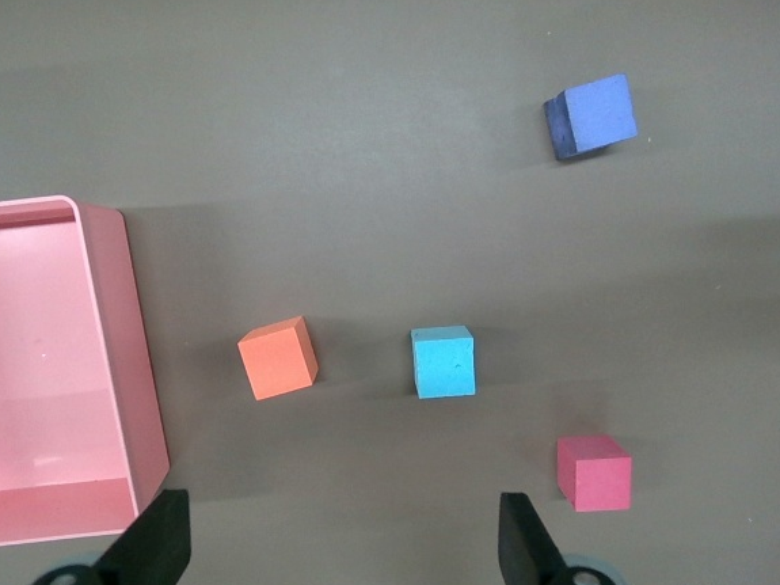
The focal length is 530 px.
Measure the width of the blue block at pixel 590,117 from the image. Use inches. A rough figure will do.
3 in
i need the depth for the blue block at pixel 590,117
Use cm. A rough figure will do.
48 cm
